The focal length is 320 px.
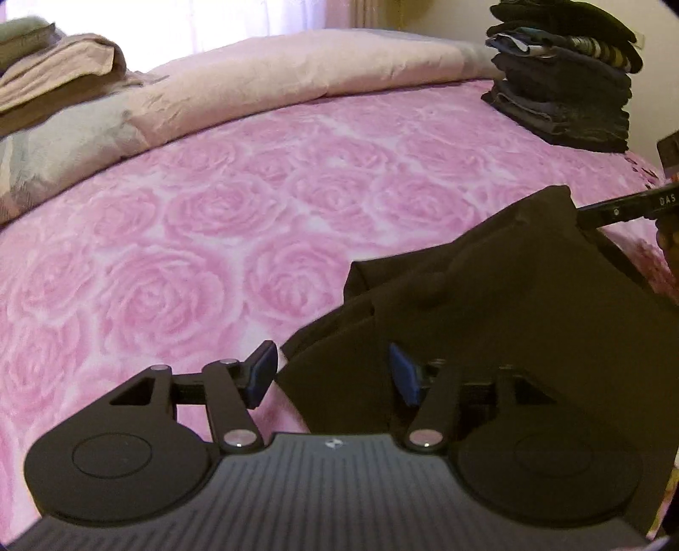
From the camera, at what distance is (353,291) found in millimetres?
206

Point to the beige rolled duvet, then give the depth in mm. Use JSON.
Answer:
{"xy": [297, 79], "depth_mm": 503}

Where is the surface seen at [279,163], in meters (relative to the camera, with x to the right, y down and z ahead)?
(-0.071, -0.132, 0.370)

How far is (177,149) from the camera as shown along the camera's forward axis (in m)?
0.41

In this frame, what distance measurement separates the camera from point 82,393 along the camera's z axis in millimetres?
154

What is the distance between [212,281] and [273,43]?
732 millimetres

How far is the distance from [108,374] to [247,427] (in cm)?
17.6

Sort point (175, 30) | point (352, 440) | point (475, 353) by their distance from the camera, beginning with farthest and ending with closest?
point (175, 30) → point (475, 353) → point (352, 440)

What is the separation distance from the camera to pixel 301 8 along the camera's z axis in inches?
48.21

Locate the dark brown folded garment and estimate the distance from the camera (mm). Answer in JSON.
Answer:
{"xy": [509, 322], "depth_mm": 158}

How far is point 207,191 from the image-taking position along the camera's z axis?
329 mm

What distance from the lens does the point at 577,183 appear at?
1.212 feet

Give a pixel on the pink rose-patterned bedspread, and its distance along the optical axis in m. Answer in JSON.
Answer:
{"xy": [192, 237], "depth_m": 0.272}

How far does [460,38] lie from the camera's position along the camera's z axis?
1565 millimetres

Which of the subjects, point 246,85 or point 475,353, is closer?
point 475,353

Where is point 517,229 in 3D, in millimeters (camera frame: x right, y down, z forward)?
(124, -29, 192)

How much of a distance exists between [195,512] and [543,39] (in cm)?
70.3

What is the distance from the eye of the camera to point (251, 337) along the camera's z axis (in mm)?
201

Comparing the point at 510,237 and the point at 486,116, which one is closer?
the point at 510,237

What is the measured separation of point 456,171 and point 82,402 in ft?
1.45
